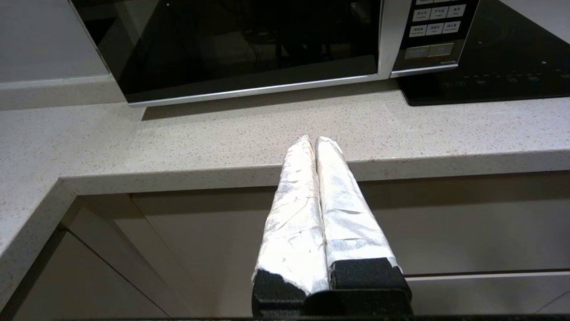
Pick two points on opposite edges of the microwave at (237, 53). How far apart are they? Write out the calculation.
Physical size ≈ 49.1 cm
Edges: (100, 53), (461, 53)
Size in the image = 461 - 100 = 361 px
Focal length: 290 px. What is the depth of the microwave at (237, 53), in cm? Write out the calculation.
Depth = focal length · physical size / size in the image = 290 · 49.1 / 361 = 39.4 cm
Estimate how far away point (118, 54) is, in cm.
37.6
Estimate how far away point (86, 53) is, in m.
0.477
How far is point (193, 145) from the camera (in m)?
0.400
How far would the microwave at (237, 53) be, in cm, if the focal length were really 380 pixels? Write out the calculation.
Depth = focal length · physical size / size in the image = 380 · 49.1 / 361 = 51.7 cm
